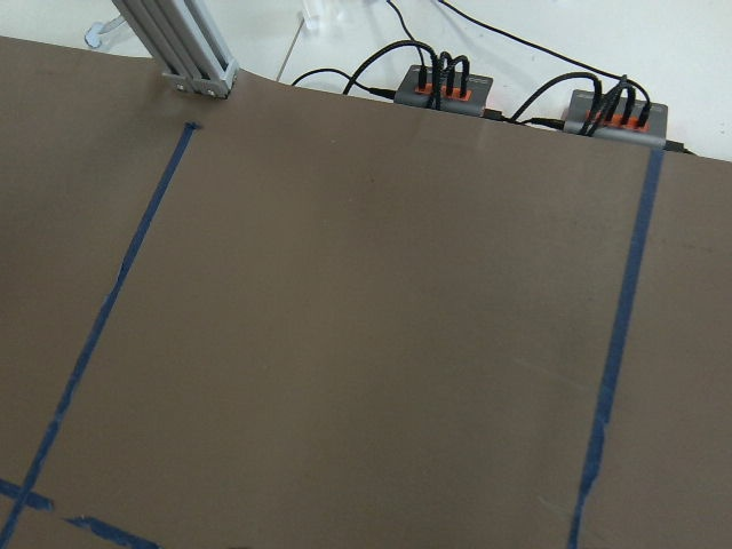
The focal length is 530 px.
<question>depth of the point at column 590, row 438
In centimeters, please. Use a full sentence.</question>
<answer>In camera coordinates, the point at column 590, row 438 has a depth of 36.2 centimeters.</answer>
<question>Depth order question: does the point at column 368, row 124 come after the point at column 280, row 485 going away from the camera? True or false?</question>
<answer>True</answer>
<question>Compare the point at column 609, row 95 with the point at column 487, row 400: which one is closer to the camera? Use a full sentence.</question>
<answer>The nearer to the camera, of the point at column 609, row 95 and the point at column 487, row 400, is the point at column 487, row 400.</answer>
